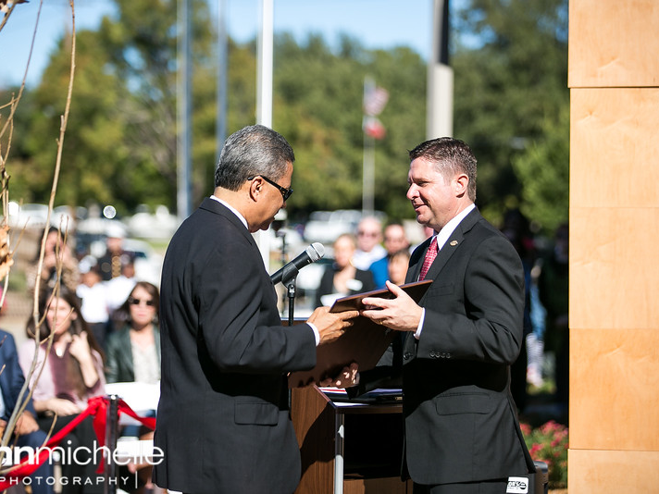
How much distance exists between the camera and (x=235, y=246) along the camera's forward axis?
3.11 m

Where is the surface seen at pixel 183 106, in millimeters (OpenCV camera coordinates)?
(-3240, -3117, 17903)

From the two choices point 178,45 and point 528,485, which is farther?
point 178,45

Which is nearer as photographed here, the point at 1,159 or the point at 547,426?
the point at 1,159

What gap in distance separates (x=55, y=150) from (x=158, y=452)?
3109cm

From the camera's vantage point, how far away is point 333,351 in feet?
11.6

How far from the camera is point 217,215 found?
3235mm

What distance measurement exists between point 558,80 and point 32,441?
4975 cm

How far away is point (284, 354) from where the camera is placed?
10.1 feet

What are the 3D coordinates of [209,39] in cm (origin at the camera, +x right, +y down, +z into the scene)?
(-595, -1031, 4000)

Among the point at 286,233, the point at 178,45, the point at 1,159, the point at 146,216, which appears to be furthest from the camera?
the point at 146,216

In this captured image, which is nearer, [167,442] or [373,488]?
[167,442]

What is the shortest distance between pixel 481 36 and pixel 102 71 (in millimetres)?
27197

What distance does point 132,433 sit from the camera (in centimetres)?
648

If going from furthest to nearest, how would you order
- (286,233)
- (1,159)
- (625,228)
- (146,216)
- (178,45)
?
1. (146,216)
2. (178,45)
3. (286,233)
4. (625,228)
5. (1,159)

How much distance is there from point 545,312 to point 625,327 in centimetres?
687

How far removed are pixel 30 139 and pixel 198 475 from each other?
123 ft

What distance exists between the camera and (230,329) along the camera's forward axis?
2.98m

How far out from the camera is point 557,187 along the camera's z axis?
1577 inches

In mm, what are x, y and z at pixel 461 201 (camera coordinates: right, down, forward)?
(572, -199, 3514)

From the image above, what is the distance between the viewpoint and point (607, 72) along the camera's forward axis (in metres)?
3.85

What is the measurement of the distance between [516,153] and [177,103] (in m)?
23.4

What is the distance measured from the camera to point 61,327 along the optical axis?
6.49 metres
